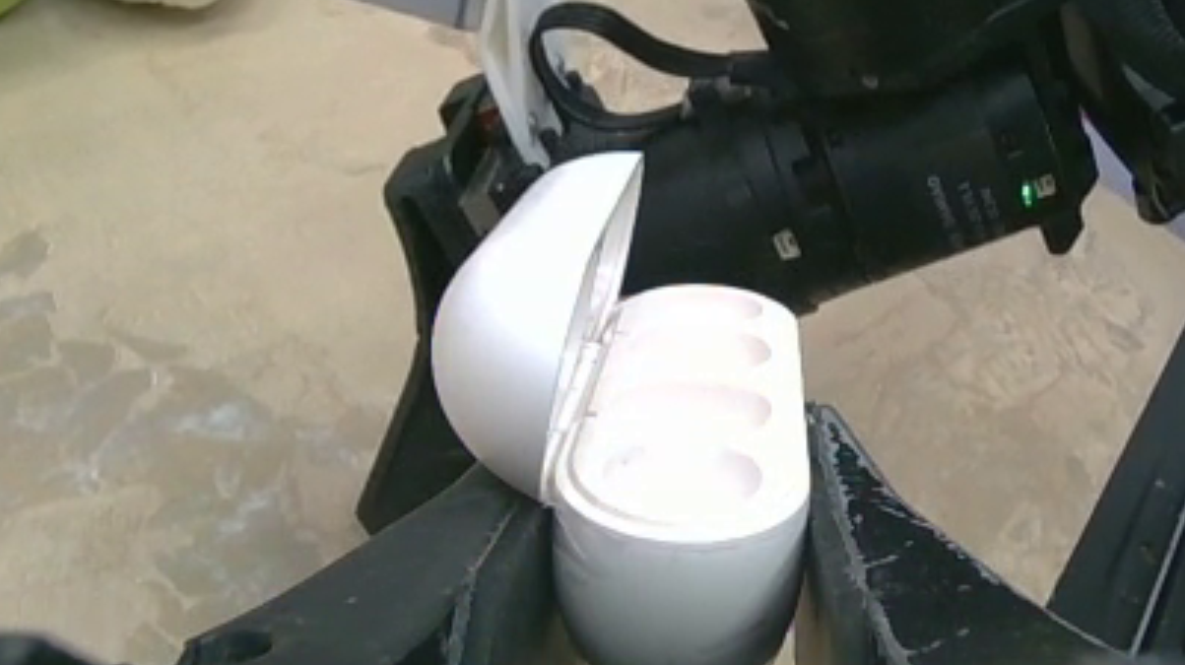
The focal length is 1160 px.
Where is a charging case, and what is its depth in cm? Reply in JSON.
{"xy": [648, 409], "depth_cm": 11.7}
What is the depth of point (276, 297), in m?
0.40
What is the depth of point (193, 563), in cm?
31.1
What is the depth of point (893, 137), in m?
0.25
